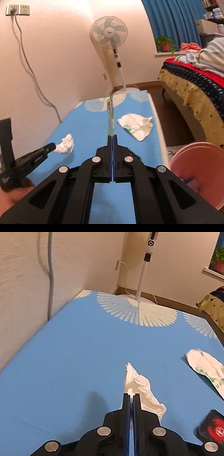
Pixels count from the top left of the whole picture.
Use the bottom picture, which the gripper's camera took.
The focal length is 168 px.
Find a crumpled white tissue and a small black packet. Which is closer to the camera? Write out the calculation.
Crumpled white tissue: pixel (145, 394), depth ≈ 15.2 cm
Small black packet: pixel (220, 431), depth ≈ 22.0 cm
Comparison: 15.2 < 22.0
Closer to the camera: crumpled white tissue
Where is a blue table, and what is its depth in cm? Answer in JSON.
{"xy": [45, 369], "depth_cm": 24.0}
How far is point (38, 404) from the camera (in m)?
0.193
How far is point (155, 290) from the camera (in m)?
1.469
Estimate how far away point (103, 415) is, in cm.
21.1
